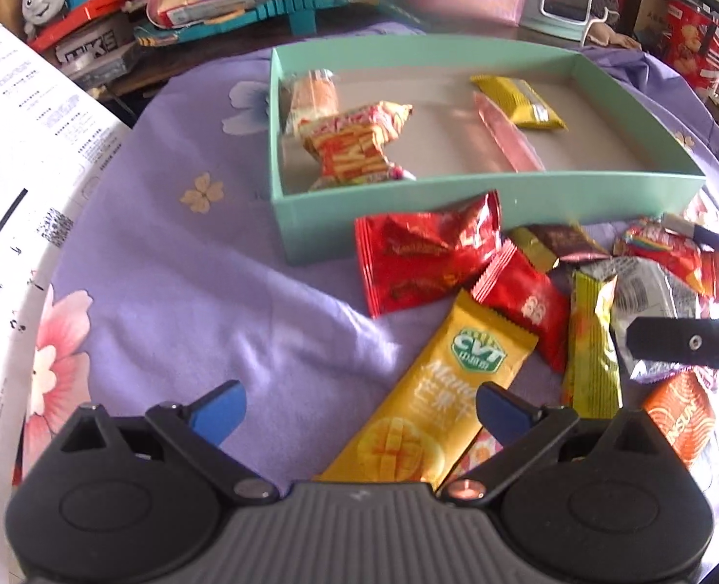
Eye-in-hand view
The camera is separated from the spot at pixel [325, 165] by 21.0 centimetres.
The camera is separated from the spot at pixel [514, 304] by 18.9 centimetres.
The camera is separated from the spot at pixel [205, 287] by 21.7 centimetres.
The camera is separated from the spot at pixel [374, 338] by 19.5 centimetres.
